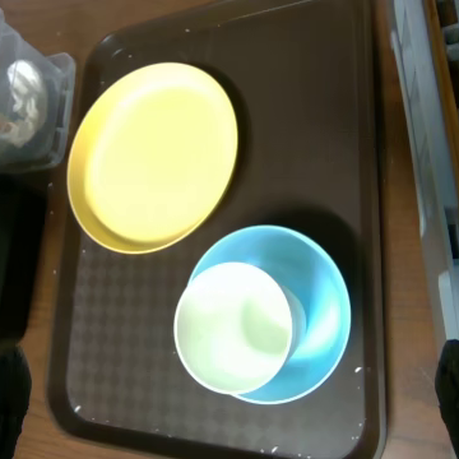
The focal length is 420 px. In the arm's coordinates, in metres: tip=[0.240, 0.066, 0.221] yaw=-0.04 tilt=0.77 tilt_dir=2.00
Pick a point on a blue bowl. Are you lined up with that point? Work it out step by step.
Blue bowl: pixel (272, 247)
Spot straight below the gripper: (343, 348)
Offset right in the image ≈ -0.051 m
Offset up in the image ≈ 0.071 m
Image right, in the arm's axes = (cos(yaw), sin(yaw)) = (cos(-0.04), sin(-0.04)) = (0.999, -0.040)
Image up, in the arm's axes = (-sin(yaw), cos(yaw)) = (0.040, 0.999)
Move = offset right × image right + offset up × image up = -0.051 × (0.999, -0.040) + 0.071 × (0.040, 0.999) = (-0.048, 0.073) m
Target = tip + move = (0.240, 0.066) + (-0.048, 0.073) = (0.192, 0.139) m
Length of the move = √((-0.048)² + 0.073²) = 0.087 m
Lined up (within 0.02 m)? 0.087 ≥ 0.02, so no
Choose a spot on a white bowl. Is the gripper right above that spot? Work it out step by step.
White bowl: pixel (237, 316)
Spot straight below the gripper: (343, 348)
Offset right in the image ≈ -0.056 m
Offset up in the image ≈ 0.019 m
Image right, in the arm's axes = (cos(yaw), sin(yaw)) = (cos(-0.04), sin(-0.04)) = (0.999, -0.040)
Image up, in the arm's axes = (-sin(yaw), cos(yaw)) = (0.040, 0.999)
Move = offset right × image right + offset up × image up = -0.056 × (0.999, -0.040) + 0.019 × (0.040, 0.999) = (-0.055, 0.021) m
Target = tip + move = (0.240, 0.066) + (-0.055, 0.021) = (0.185, 0.087) m
Length of the move = √((-0.055)² + 0.021²) = 0.059 m
Lined up (within 0.02 m)? 0.059 ≥ 0.02, so no
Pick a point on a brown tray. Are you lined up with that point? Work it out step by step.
Brown tray: pixel (283, 50)
Spot straight below the gripper: (343, 348)
Offset right in the image ≈ -0.043 m
Offset up in the image ≈ 0.253 m
Image right, in the arm's axes = (cos(yaw), sin(yaw)) = (cos(-0.04), sin(-0.04)) = (0.999, -0.040)
Image up, in the arm's axes = (-sin(yaw), cos(yaw)) = (0.040, 0.999)
Move = offset right × image right + offset up × image up = -0.043 × (0.999, -0.040) + 0.253 × (0.040, 0.999) = (-0.033, 0.254) m
Target = tip + move = (0.240, 0.066) + (-0.033, 0.254) = (0.207, 0.320) m
Length of the move = √((-0.033)² + 0.254²) = 0.256 m
Lined up (within 0.02 m)? 0.256 ≥ 0.02, so no
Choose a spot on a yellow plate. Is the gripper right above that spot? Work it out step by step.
Yellow plate: pixel (153, 153)
Spot straight below the gripper: (343, 348)
Offset right in the image ≈ -0.174 m
Offset up in the image ≈ 0.176 m
Image right, in the arm's axes = (cos(yaw), sin(yaw)) = (cos(-0.04), sin(-0.04)) = (0.999, -0.040)
Image up, in the arm's axes = (-sin(yaw), cos(yaw)) = (0.040, 0.999)
Move = offset right × image right + offset up × image up = -0.174 × (0.999, -0.040) + 0.176 × (0.040, 0.999) = (-0.167, 0.183) m
Target = tip + move = (0.240, 0.066) + (-0.167, 0.183) = (0.073, 0.249) m
Length of the move = √((-0.167)² + 0.183²) = 0.248 m
Lined up (within 0.02 m)? 0.248 ≥ 0.02, so no
